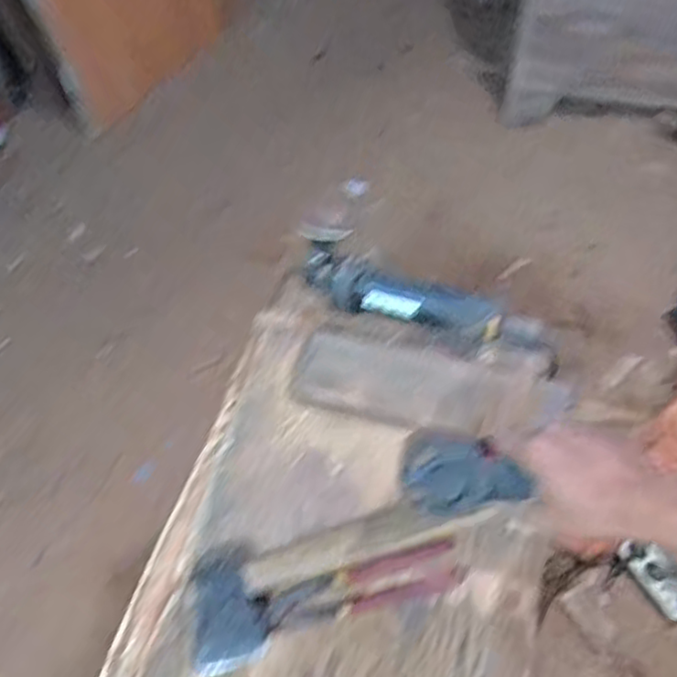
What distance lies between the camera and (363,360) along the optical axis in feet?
2.822

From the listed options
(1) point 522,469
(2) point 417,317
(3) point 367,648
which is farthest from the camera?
(2) point 417,317

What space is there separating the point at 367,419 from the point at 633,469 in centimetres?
34.6

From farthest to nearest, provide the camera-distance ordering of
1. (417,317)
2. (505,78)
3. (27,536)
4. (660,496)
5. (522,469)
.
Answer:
(505,78), (27,536), (417,317), (522,469), (660,496)

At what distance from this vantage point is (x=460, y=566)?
736 mm

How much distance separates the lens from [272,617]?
2.375 ft

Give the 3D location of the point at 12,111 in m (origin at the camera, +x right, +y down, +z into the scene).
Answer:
(-1.118, -0.780, 2.460)

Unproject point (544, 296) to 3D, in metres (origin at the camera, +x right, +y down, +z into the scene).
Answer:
(0.486, -0.098, 1.691)

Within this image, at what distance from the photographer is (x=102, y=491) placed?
1.721m

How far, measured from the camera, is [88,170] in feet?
6.976

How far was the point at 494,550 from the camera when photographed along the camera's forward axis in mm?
739

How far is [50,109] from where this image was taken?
8.246ft

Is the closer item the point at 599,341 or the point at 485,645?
the point at 485,645

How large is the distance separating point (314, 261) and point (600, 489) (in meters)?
0.482

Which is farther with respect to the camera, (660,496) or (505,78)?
(505,78)

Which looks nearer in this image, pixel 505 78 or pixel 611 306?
pixel 611 306

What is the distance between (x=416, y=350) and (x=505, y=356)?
11.3cm

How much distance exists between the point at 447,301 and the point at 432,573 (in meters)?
0.324

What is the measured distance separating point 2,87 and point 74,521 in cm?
153.9

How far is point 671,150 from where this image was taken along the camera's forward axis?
2.241 metres

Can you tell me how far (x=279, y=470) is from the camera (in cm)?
78.6

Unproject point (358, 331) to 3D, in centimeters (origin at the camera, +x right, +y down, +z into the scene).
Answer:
(2.5, -0.9, 91.0)

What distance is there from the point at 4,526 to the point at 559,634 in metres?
1.245
